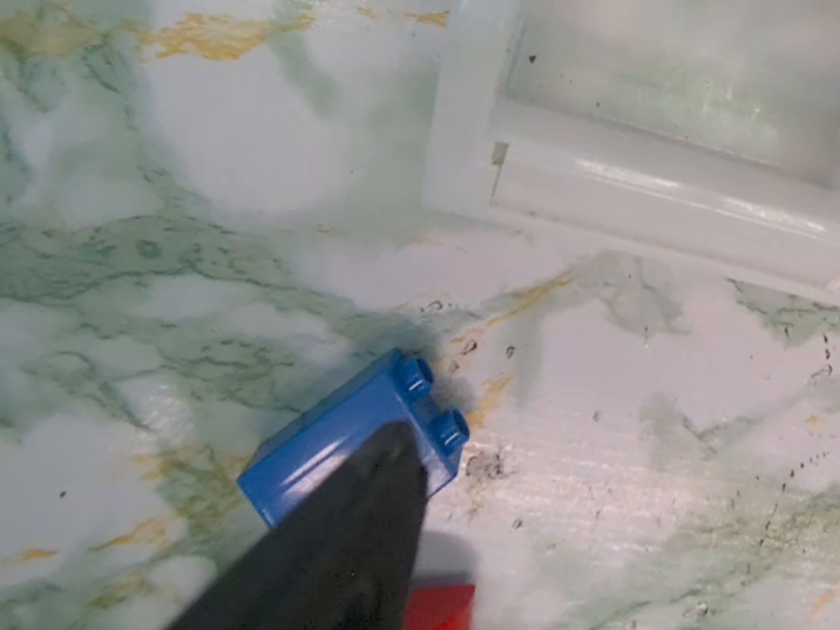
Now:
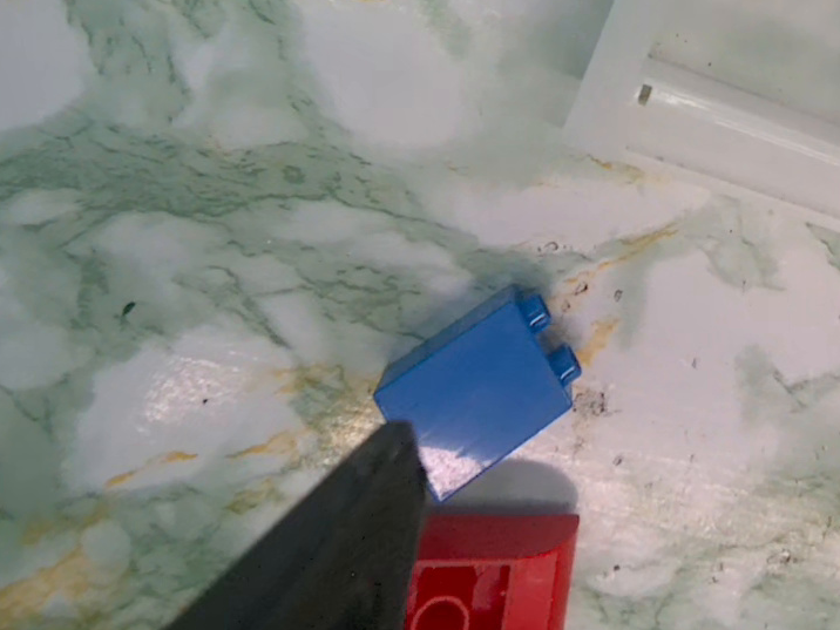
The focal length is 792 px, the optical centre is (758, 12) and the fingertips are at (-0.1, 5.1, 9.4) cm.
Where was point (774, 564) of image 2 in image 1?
[691, 618]
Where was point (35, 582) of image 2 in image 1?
out of view
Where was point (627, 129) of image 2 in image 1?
[492, 185]
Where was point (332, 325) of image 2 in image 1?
[199, 405]
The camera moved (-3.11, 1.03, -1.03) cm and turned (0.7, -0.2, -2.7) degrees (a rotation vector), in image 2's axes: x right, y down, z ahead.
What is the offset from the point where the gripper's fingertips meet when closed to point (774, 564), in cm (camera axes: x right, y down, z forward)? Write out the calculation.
Match in image 1: (691, 618)
Lens distortion: small
Without the rotation = (691, 618) rotated by (-0.7, 0.2, 2.7) degrees = (664, 629)
Parallax in x = 664 - 774 = -110 px
Pixels from centre = 664 - 758 = -94 px
Depth = (focal length × move right - pixels from centre × move ahead) / parallax = (792 × (-3.11) - (-94) × (-1.03)) / (-110) = (-2463.12 - 96.82) / (-110) = -2559.94 / (-110) = 23.3 cm
Right of the camera ≈ 0.5 cm
Down from the camera ≈ 15.3 cm
Offset = (right, down, depth) - fingertips = (0.5, 15.3, 23.3) - (-0.1, 5.1, 9.4) = (0.6, 10.2, 13.9) cm
Between the fingers? no
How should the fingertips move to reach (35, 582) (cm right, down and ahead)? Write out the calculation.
Match in image 1: out of view, so can't triangulate
Depth ≈ 18.7 cm
Right of the camera ≈ -17.2 cm
Down from the camera ≈ 12.7 cm
Offset = (right, down, depth) - fingertips = (-17.2, 12.7, 18.7) - (-0.1, 5.1, 9.4) = (-17.1, 7.6, 9.3) cm
Between the fingers? no
